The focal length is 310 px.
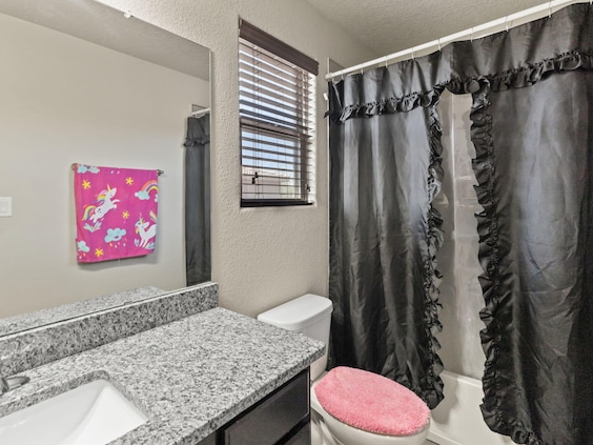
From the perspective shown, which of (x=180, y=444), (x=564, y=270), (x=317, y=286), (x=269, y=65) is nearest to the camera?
(x=180, y=444)

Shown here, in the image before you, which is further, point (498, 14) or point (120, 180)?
point (498, 14)

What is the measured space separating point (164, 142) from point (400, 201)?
121 centimetres

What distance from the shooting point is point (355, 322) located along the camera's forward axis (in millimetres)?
1831

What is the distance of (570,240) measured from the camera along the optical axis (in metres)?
1.24

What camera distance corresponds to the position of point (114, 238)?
1.04 m

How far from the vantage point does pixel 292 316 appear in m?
1.50

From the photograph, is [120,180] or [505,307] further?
[505,307]

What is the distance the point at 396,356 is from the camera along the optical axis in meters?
1.71

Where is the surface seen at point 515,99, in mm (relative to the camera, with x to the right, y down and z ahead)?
(969, -543, 1347)

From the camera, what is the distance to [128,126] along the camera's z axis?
106cm

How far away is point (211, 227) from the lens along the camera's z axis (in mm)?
1332

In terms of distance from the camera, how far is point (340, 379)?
1461 mm

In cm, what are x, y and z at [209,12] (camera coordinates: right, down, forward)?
(-36, -88, 128)

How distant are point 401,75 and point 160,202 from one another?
54.2 inches

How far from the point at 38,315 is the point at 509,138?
6.18ft

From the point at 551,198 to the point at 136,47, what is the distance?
172 cm

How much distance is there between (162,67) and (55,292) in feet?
2.79

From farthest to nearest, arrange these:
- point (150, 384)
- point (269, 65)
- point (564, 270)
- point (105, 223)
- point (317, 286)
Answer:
1. point (317, 286)
2. point (269, 65)
3. point (564, 270)
4. point (105, 223)
5. point (150, 384)

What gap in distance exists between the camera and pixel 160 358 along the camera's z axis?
0.88 meters

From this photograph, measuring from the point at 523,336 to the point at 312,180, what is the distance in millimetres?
1311

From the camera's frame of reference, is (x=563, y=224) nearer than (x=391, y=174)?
Yes

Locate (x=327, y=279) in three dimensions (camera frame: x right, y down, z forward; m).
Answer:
(0.20, 0.37, 2.00)
